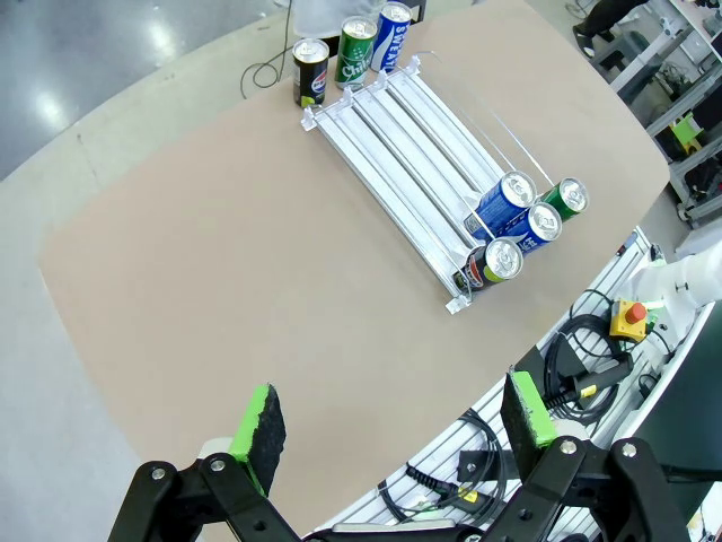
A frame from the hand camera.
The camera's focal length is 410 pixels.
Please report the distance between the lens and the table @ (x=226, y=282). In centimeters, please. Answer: 55.0
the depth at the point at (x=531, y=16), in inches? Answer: 31.4
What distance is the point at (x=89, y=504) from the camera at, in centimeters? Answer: 113.6
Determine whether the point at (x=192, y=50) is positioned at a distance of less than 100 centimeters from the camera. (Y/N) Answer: N.
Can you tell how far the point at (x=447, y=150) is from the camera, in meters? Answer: 0.645
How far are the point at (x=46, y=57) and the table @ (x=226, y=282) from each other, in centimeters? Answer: 213.7
